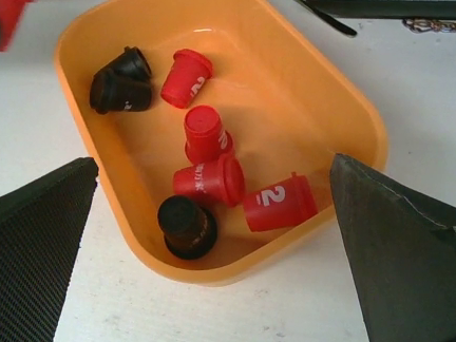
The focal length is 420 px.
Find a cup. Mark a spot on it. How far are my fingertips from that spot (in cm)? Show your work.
Where the fingertips would meet: pixel (197, 168), depth: about 14.9 cm
Cup: pixel (284, 205), depth: about 25.7 cm
Ahead = object depth - fingertip depth = 25.7 - 14.9 = 10.8 cm
Right of the fingertips: about 5.0 cm
Down from the fingertips: about 3.6 cm
Distance = sqrt(ahead^2 + right^2 + down^2) = sqrt(10.8^2 + 5.0^2 + 3.6^2) = 12.4 cm
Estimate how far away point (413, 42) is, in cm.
35.7
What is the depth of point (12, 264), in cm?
9.1
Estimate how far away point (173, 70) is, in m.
0.340
